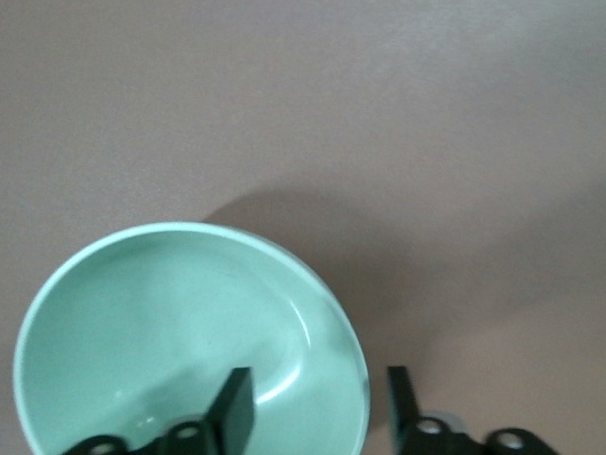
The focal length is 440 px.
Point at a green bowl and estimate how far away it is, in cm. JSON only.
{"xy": [134, 334], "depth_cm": 18.2}
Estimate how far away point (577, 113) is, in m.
0.20
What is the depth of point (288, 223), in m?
0.21
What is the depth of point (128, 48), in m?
0.20
